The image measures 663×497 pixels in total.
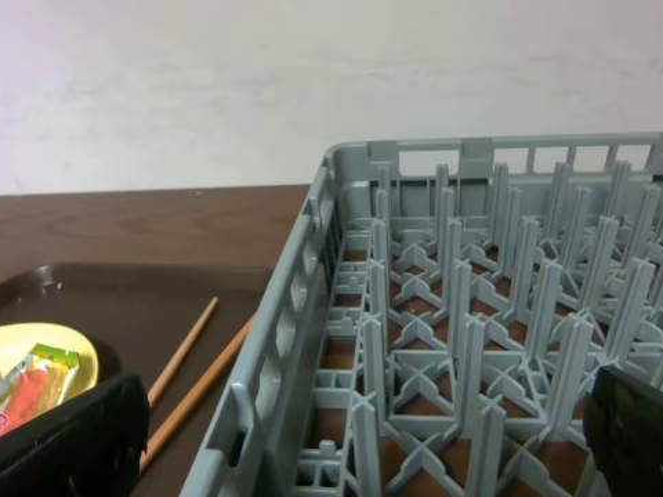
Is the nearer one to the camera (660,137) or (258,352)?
(258,352)

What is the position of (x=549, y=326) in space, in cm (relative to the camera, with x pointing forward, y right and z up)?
(29.0, 14.5, -5.2)

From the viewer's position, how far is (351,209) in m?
0.464

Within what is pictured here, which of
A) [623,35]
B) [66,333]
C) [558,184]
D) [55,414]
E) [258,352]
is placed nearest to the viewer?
[55,414]

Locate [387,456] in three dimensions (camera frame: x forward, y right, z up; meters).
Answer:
(0.253, 0.032, -0.118)

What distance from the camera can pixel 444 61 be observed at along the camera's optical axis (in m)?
0.511

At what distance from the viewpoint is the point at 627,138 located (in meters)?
0.393

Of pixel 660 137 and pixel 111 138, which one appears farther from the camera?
pixel 111 138

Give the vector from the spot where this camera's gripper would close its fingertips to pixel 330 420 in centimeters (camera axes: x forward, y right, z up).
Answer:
(18.8, -0.6, -7.4)

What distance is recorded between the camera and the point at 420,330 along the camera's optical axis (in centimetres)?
32.6

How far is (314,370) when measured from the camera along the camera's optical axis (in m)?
0.301

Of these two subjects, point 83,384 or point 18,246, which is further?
point 18,246

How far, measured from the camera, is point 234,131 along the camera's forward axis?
23.08 inches

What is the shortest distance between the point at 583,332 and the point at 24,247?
576 millimetres

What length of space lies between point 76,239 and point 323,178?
335mm

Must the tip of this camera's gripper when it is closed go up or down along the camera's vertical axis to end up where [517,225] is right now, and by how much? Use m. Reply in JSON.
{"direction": "up", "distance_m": 0.055}

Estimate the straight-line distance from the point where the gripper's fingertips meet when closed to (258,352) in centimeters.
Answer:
12.2

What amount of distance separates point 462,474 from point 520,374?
8.1 centimetres

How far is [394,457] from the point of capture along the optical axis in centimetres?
25.2

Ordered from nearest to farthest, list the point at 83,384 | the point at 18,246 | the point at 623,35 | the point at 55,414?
the point at 55,414 < the point at 83,384 < the point at 623,35 < the point at 18,246

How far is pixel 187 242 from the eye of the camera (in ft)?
1.665

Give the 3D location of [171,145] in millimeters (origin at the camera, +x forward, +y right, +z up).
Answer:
(606, -210, 137)

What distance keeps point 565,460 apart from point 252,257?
0.330 metres

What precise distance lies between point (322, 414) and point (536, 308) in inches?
6.11

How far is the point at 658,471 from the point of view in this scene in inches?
3.00

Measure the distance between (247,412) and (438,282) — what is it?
235 mm

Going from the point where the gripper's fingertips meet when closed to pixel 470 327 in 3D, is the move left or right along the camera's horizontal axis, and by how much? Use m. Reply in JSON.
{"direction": "right", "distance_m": 0.064}
